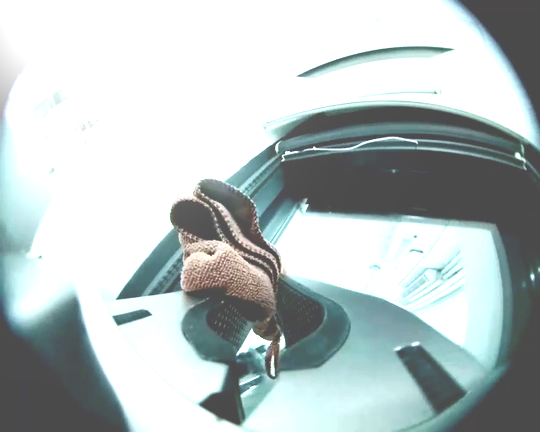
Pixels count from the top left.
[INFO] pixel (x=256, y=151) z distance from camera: 35.7cm
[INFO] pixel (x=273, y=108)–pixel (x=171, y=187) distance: 40.9cm
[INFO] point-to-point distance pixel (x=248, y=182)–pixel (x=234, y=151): 9.3cm
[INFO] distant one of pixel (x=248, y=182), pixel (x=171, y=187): pixel (x=248, y=182)
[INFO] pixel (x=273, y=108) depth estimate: 37.5cm
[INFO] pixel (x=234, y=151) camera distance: 30.4cm
